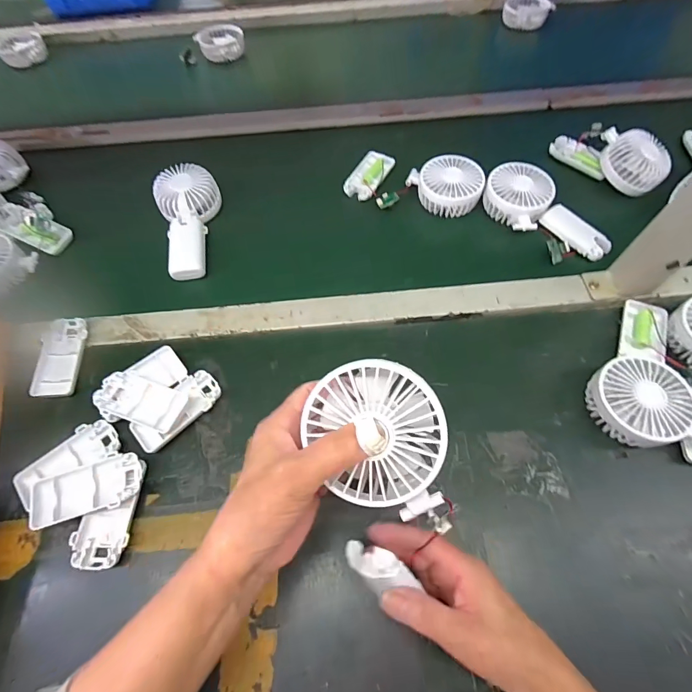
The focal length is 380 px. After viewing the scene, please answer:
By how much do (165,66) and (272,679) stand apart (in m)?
1.20

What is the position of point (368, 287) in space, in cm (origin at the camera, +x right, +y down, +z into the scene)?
(4.1, -10.6, 68.6)

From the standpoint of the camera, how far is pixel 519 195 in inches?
19.75

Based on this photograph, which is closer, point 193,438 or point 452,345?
point 193,438

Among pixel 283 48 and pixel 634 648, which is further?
pixel 283 48

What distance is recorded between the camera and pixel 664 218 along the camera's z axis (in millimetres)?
383

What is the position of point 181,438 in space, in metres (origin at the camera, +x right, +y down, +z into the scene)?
(-0.175, 0.098, 0.400)

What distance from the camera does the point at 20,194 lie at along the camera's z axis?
0.56m

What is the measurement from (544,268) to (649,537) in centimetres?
33.3

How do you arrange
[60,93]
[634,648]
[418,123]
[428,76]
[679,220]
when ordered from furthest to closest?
[428,76] > [60,93] > [418,123] > [679,220] > [634,648]

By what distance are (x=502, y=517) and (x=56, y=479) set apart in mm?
428

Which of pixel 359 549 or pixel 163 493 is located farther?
pixel 163 493

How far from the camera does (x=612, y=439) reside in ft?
1.27

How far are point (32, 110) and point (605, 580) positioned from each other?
1252 millimetres

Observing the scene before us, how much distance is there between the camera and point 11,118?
2.701 feet

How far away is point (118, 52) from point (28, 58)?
0.18m

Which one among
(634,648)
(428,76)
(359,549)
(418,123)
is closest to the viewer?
(359,549)

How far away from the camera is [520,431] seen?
39.6 cm

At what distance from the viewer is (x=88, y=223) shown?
0.56 metres

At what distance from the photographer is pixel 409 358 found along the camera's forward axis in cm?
43.8

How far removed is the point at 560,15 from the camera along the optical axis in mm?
774

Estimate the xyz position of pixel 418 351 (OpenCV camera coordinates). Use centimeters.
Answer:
(8.5, 0.7, 44.3)

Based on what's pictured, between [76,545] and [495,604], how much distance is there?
1.173ft
